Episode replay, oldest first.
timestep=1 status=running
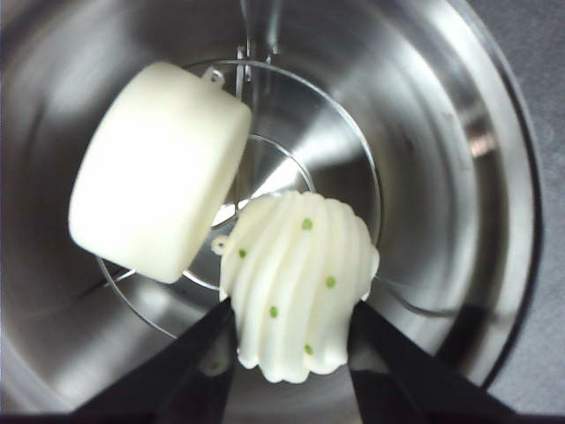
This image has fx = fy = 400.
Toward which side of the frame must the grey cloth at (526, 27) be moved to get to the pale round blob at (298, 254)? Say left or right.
left
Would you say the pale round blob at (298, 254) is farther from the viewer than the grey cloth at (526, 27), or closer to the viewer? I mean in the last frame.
closer
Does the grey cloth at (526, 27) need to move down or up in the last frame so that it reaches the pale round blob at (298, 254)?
down
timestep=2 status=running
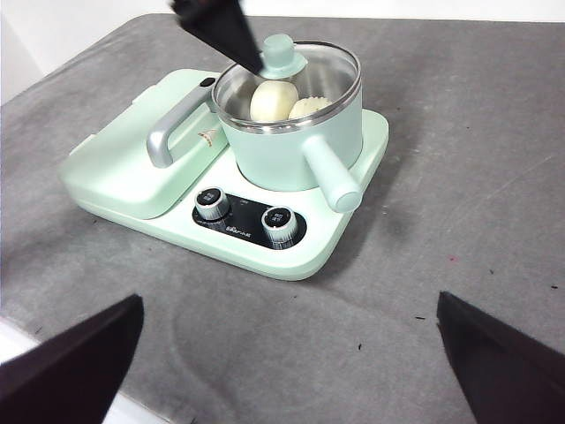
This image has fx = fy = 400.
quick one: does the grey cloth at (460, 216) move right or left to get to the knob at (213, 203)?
left
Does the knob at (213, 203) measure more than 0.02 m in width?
yep
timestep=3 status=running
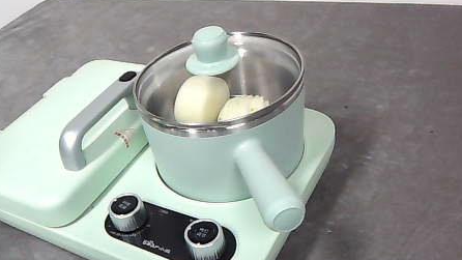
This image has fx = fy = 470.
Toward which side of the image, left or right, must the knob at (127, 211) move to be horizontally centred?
right
